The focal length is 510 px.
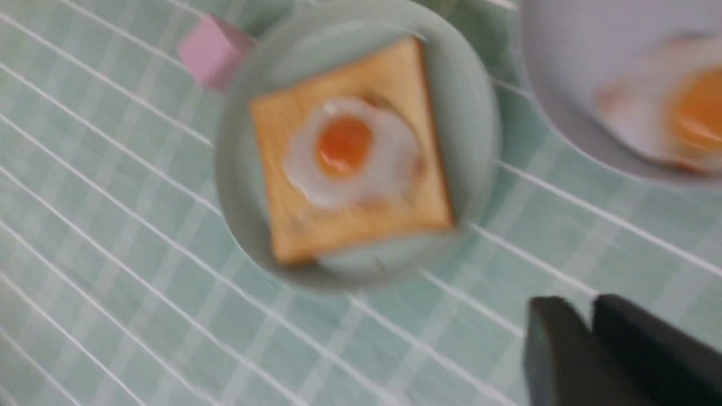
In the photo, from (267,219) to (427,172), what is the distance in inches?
4.71

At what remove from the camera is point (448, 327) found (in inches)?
11.90

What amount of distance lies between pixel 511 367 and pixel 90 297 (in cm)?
32.8

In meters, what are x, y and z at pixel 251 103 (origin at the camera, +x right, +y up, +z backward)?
(-0.079, 0.072, -0.339)

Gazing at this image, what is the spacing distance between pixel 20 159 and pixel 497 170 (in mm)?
411

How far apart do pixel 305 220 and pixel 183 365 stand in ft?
0.514

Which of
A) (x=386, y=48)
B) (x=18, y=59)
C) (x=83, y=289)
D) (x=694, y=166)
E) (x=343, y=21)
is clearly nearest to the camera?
(x=694, y=166)

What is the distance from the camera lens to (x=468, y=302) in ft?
0.979

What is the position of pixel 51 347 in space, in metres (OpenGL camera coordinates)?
(-0.267, -0.113, -0.427)

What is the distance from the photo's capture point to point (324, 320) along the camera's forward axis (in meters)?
0.333

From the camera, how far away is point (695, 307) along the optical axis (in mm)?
256

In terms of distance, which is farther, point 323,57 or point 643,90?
point 323,57

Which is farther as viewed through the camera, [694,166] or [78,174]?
[78,174]

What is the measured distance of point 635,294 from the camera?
10.48 inches

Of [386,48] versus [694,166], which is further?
[386,48]

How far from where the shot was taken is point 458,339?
30.0 centimetres

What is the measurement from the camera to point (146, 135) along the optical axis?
15.44 inches

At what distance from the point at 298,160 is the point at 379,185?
56 millimetres

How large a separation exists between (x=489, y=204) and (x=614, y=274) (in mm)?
74

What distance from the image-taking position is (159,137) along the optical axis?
387 millimetres

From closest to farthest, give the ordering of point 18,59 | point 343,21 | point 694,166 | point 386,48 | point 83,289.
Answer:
point 694,166, point 386,48, point 343,21, point 83,289, point 18,59

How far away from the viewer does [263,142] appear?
1.069 feet

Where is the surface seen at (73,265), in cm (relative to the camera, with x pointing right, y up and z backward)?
(-24.4, -4.4, -42.0)
